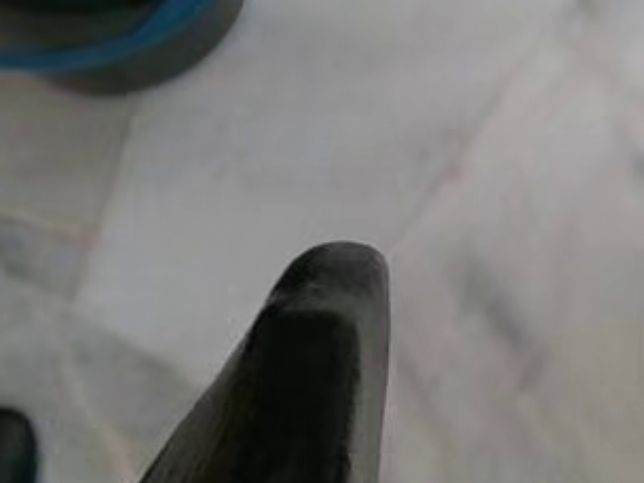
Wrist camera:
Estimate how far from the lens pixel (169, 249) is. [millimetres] 692 mm
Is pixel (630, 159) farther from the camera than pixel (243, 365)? Yes
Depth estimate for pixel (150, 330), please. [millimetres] 686 mm
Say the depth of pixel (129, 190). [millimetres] 699 mm
